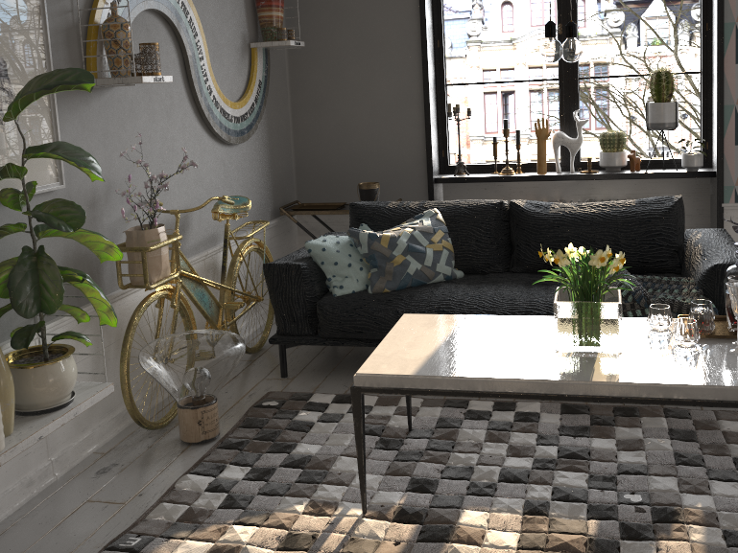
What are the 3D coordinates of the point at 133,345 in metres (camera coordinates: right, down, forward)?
(-1.06, 0.31, 3.90)

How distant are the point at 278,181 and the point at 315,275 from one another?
4.78 ft

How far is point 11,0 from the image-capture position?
299 centimetres

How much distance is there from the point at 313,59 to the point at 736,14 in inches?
104

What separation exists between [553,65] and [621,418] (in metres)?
33.1

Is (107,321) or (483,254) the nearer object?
(107,321)

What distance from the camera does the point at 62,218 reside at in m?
2.81

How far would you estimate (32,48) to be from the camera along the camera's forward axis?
10.2 ft

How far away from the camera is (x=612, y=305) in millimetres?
2777

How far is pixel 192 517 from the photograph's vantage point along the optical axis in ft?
9.73

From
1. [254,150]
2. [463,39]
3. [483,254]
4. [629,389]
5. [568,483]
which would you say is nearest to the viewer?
[629,389]

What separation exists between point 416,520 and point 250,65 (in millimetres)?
3177

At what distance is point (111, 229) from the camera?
3698mm

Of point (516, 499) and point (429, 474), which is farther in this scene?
point (429, 474)

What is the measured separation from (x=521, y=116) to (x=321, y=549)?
3420 centimetres

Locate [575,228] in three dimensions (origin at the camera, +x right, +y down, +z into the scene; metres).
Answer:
(1.04, -0.24, 4.27)

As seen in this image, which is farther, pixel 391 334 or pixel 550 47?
pixel 391 334

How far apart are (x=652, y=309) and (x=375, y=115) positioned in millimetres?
2969

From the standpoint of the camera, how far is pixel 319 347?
4.75 metres

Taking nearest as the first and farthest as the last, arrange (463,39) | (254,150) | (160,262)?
(160,262) → (254,150) → (463,39)

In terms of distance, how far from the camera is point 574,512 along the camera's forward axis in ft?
9.28

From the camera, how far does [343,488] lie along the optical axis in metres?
3.08

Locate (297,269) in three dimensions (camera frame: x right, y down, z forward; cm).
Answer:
(-35, -3, 418)
